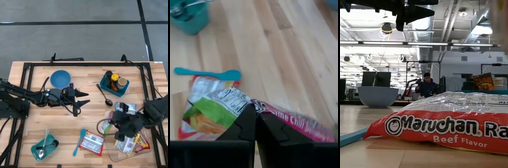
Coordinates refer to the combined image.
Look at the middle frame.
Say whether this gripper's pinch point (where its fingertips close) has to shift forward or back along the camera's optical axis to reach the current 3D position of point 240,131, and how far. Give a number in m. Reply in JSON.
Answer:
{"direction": "back", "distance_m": 0.045}

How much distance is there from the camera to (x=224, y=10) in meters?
0.46

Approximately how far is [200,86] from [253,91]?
12.2cm

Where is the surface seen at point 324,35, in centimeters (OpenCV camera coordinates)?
(18.8, -13.0, 42.5)

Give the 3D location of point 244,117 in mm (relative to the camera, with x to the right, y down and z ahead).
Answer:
(-5, 18, 80)

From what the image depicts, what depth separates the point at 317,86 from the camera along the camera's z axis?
369 mm

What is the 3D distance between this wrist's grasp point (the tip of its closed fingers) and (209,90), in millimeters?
233

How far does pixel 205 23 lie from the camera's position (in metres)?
0.42

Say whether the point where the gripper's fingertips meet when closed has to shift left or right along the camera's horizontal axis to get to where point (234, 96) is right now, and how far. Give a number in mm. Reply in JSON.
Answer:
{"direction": "left", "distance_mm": 18}

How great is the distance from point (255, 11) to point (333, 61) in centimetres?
26.2

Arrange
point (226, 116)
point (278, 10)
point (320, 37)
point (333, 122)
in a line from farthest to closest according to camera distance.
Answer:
1. point (278, 10)
2. point (320, 37)
3. point (333, 122)
4. point (226, 116)

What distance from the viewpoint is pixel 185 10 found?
44.5cm

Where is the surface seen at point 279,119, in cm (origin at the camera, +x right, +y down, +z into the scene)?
(1.3, 1.8, 8.0)

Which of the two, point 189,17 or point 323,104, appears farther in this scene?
point 189,17

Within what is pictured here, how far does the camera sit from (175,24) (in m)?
0.39

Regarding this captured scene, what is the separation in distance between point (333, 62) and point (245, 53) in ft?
0.73

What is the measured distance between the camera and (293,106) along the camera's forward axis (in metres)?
0.35

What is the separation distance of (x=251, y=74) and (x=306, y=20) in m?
0.23

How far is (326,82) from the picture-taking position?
37.3 cm

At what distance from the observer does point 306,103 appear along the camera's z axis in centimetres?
35.4

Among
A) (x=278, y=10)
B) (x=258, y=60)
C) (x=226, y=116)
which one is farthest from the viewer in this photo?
(x=278, y=10)

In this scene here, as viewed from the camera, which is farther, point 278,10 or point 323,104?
point 278,10

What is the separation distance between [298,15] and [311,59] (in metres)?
0.15

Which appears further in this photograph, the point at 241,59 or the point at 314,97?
the point at 241,59

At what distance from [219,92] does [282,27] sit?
360 mm

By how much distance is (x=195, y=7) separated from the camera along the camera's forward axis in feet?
1.44

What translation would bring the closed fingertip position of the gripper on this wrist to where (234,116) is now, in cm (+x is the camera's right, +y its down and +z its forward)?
(-1.7, 0.7, 1.2)
